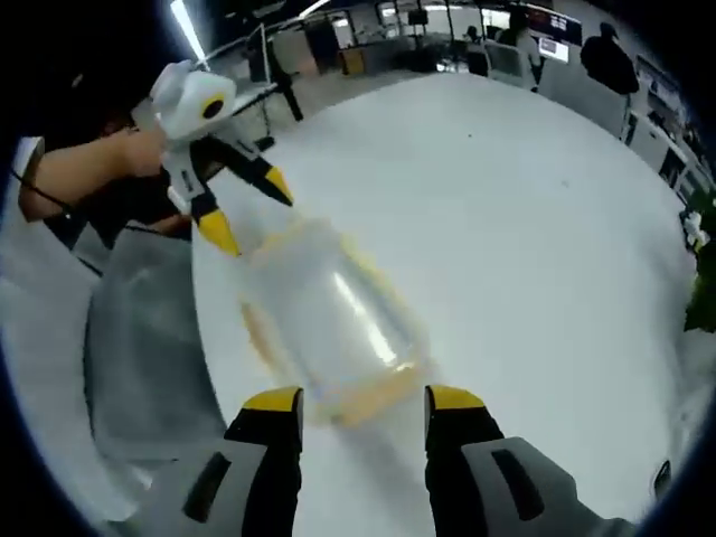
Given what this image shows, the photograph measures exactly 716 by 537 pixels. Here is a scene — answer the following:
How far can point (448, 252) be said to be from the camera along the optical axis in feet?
0.846

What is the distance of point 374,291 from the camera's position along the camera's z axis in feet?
0.841

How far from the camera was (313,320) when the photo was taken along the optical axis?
256mm

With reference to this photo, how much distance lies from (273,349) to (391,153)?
1.216 ft

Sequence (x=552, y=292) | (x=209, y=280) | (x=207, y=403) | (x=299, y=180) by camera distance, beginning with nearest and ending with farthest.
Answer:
(x=552, y=292)
(x=207, y=403)
(x=209, y=280)
(x=299, y=180)

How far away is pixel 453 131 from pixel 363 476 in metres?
0.569

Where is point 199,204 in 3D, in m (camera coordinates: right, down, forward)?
(-0.148, -0.065, 0.173)

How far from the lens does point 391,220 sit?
0.302 meters

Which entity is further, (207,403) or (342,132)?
(342,132)

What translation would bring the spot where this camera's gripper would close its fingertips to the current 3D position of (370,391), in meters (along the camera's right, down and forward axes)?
(-0.002, 0.052, 0.075)

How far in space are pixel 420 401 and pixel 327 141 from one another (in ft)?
1.745

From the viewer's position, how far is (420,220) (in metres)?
0.291

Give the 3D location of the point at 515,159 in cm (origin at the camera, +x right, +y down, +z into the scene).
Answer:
(27.2, -20.6, 31.8)

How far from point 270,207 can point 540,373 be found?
45.8cm

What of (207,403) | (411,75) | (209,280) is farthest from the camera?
(411,75)

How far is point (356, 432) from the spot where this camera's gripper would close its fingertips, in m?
0.107

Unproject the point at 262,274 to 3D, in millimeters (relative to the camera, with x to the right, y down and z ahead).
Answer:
(-138, -2, 312)

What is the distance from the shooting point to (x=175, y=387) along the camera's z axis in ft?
0.708

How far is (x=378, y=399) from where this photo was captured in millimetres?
197

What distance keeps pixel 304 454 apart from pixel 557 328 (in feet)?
0.938

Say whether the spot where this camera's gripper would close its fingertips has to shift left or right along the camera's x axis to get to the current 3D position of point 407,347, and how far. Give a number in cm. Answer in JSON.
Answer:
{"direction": "right", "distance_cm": 3.3}

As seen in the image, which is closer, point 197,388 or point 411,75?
point 197,388

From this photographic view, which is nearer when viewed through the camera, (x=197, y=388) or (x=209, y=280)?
(x=197, y=388)

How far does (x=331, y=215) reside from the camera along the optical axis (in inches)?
13.24

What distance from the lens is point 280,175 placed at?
0.777 feet

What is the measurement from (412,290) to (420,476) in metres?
0.188

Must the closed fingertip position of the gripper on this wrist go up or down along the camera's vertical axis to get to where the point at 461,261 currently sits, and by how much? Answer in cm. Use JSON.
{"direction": "up", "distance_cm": 7.2}
